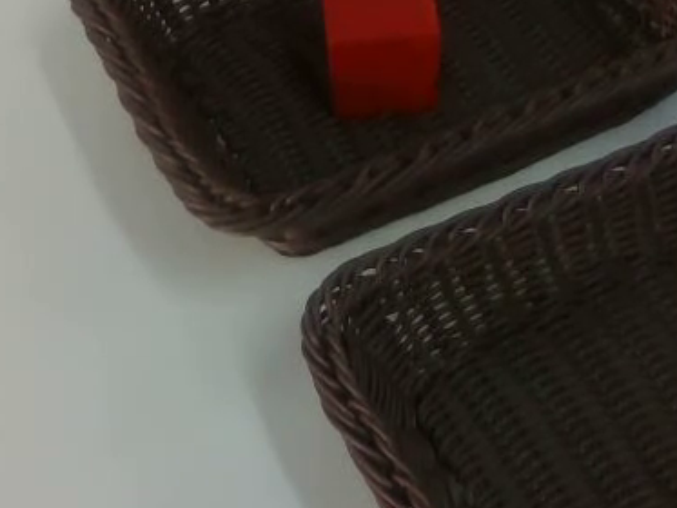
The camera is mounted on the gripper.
- depth from camera for the red cube at (380, 29)
Use mm. Number only.
= 491
- Estimate the true distance between pixel (594, 11) and the red cube at (380, 29). Use mm. Number only.
= 135
- Pixel (327, 294) and pixel (338, 13): how much farther off is the second one, in mm? Number only.
= 75
